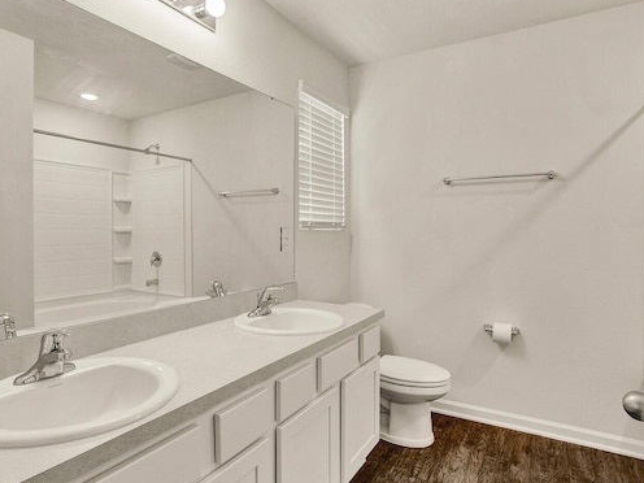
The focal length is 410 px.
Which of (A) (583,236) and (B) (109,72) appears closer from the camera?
(B) (109,72)

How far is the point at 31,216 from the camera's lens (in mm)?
1245

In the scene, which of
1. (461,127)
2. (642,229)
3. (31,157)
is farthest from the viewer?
(461,127)

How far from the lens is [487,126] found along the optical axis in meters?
2.54

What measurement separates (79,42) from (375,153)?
6.45 feet

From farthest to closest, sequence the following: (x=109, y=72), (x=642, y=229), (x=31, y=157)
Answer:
(x=642, y=229) → (x=109, y=72) → (x=31, y=157)

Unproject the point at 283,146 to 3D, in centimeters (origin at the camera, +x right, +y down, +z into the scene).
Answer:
(-22, -55, 233)

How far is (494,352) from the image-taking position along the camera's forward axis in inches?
101

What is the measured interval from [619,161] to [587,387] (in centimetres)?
127

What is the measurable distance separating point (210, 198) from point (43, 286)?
784 mm

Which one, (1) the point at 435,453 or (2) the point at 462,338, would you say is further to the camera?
(2) the point at 462,338

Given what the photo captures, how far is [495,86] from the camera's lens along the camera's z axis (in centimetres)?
252

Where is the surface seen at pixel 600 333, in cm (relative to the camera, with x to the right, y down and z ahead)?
(155, 51, 228)

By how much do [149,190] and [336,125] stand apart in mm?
1632

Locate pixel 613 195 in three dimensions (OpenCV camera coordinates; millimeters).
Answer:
(1591, -252, 2235)

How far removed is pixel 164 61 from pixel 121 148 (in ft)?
1.44

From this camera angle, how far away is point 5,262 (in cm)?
119

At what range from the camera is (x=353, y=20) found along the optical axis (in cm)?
236

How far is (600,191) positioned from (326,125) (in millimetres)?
1661

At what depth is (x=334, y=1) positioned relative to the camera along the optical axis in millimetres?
2176

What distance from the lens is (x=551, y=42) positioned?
2376mm

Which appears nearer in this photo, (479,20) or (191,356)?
(191,356)

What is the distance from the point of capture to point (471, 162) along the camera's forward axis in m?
2.60
